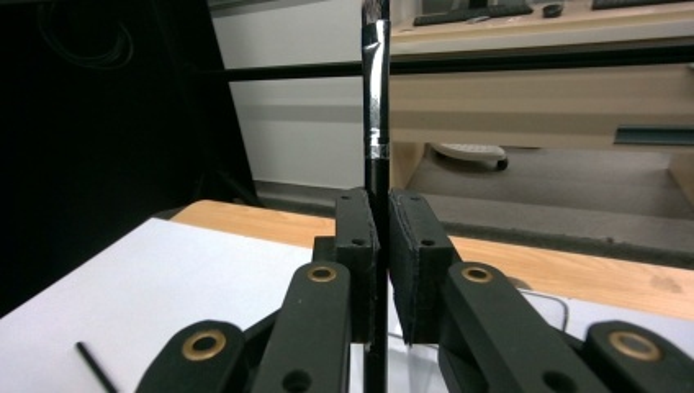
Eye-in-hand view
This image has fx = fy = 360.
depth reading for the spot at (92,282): 0.47 m
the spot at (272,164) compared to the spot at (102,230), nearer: The spot at (102,230)
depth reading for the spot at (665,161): 1.70 m
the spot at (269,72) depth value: 1.19 m
